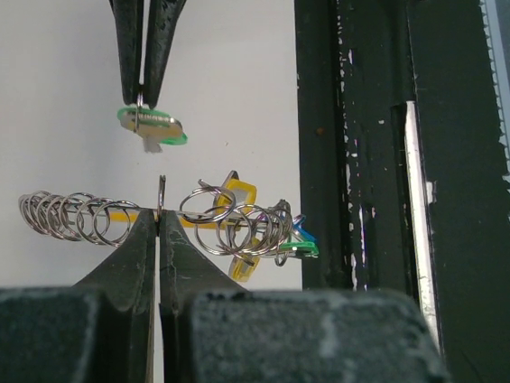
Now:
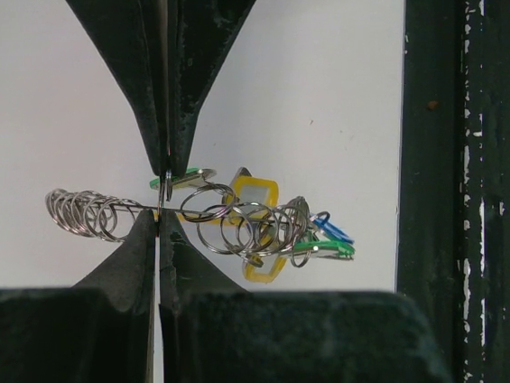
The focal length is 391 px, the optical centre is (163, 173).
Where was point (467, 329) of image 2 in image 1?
hidden
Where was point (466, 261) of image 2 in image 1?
[352, 255]
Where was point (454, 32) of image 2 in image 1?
[331, 74]
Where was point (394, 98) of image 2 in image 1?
[292, 124]
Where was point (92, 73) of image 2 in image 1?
[0, 89]
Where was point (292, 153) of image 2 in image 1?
[210, 171]
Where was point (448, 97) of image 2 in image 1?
[330, 125]
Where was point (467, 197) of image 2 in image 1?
[350, 204]
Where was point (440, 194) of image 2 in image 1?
[330, 203]
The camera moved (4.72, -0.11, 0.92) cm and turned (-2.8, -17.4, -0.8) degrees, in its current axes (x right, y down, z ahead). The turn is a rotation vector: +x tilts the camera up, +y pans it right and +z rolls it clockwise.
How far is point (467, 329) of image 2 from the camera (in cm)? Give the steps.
Same point in image 1: hidden, so can't triangulate
Depth by eye ≈ 25.5 cm
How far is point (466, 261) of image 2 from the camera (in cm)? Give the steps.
Same point in image 1: (352, 255)
Lens distortion: small
Corrected for the turn = (352, 255) rotated by (2.8, 17.4, 0.8) degrees = (525, 256)
Parallax in x = 525 − 466 = 59 px
Pixels from centre = 525 − 163 = 362 px
Depth = (focal length × move right − pixels from centre × move ahead) ÷ parallax = (391 × 4.72 − 362 × 0.92) ÷ 59 = (1845.52 − 333.04) ÷ 59 = 1512.48 ÷ 59 = 25.6 cm
